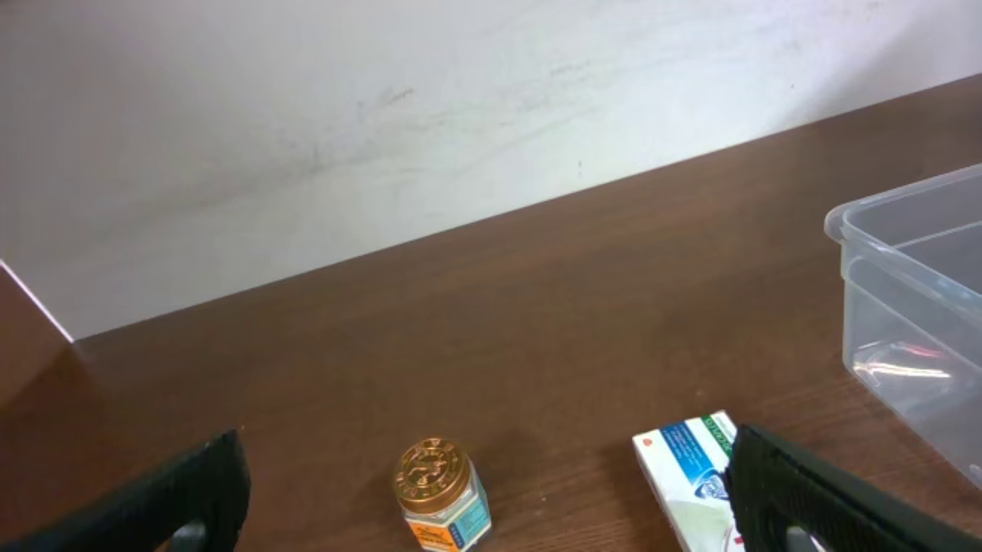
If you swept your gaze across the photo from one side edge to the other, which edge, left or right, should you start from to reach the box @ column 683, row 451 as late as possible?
left

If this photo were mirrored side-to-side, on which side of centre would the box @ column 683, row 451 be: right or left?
left

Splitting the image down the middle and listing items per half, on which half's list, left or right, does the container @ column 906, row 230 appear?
right

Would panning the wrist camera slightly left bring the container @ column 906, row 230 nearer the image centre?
no

